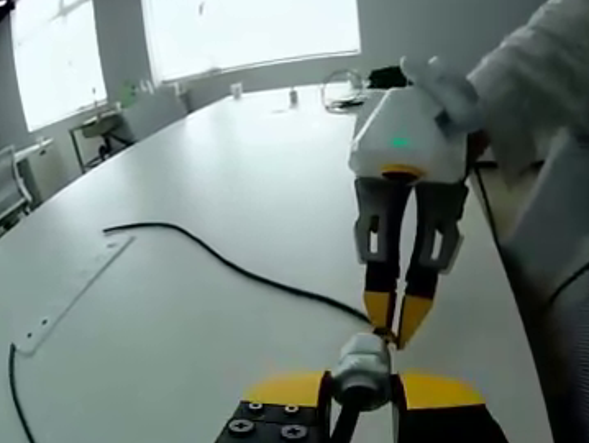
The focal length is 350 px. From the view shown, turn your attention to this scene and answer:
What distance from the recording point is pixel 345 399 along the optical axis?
0.104 meters

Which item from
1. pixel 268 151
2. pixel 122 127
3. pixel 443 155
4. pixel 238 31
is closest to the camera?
pixel 443 155

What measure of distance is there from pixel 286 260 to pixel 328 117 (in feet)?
2.610

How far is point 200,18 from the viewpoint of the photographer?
7.927 feet

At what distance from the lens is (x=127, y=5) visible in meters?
2.462

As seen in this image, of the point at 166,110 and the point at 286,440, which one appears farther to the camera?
the point at 166,110

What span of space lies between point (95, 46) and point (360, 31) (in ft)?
8.784

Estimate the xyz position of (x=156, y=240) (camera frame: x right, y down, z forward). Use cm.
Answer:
(-23.5, 3.2, 55.7)

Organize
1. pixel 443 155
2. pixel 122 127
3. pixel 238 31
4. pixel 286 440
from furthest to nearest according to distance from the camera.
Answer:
pixel 122 127 → pixel 238 31 → pixel 443 155 → pixel 286 440

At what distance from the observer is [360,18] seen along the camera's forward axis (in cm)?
195.6

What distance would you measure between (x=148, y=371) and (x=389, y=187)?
0.964 feet

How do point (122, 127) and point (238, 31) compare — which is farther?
point (122, 127)

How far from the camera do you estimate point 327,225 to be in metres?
0.500

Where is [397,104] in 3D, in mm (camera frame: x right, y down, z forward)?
(58, -68, 185)

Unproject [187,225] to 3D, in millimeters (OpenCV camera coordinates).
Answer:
(-186, 7, 584)

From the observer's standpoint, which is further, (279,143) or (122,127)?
(122,127)

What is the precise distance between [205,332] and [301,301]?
11.0 centimetres

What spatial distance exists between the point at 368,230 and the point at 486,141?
128 millimetres

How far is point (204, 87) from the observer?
2.649m

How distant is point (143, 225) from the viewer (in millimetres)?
617

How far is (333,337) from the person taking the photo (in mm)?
317

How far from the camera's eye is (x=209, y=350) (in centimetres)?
32.9

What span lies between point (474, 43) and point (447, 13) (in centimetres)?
26.0
